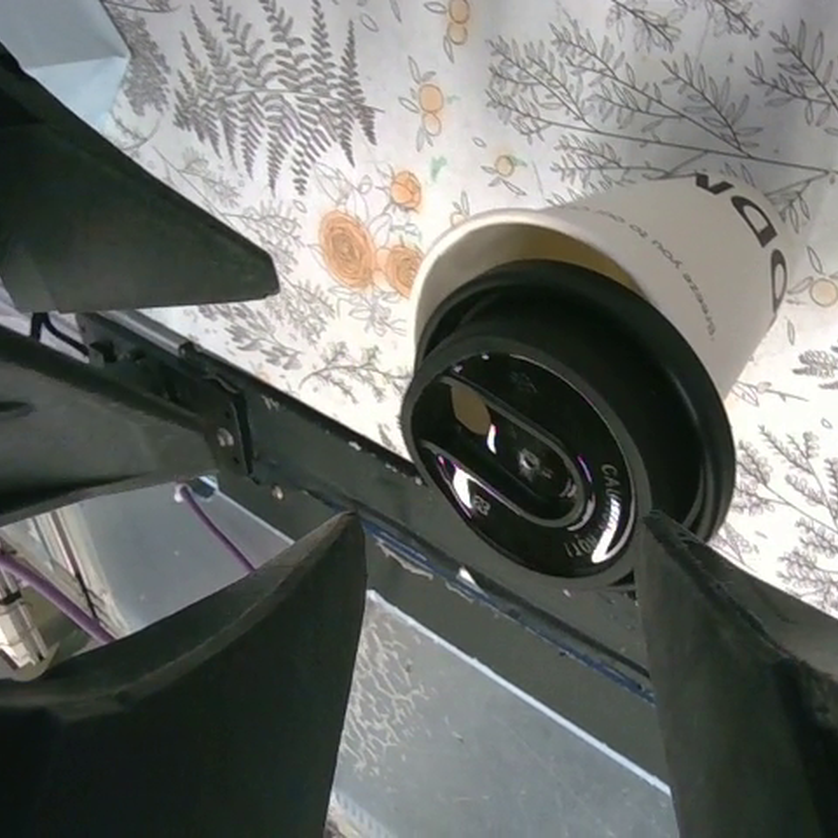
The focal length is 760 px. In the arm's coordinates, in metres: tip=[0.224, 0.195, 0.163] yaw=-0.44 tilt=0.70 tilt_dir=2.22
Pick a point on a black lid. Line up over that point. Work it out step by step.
Black lid: pixel (554, 437)
Going straight down, the gripper lands at: (566, 462)
Gap right in the image ≈ -0.003 m
Gap up in the image ≈ 0.005 m
Image right, in the arm's axes = (cos(yaw), sin(yaw)) = (cos(-0.44), sin(-0.44)) = (0.905, -0.426)
Image up, in the arm's axes = (-sin(yaw), cos(yaw)) = (0.426, 0.905)
Move = gap right × image right + gap up × image up = -0.003 × (0.905, -0.426) + 0.005 × (0.426, 0.905) = (-0.001, 0.006) m
New position = tip + move = (0.224, 0.195) + (-0.001, 0.006) = (0.223, 0.201) m
Distance to move = √((-0.001)² + 0.006²) = 0.006 m
Lined up before the move (within 0.02 m)? 0.006 < 0.02, so yes
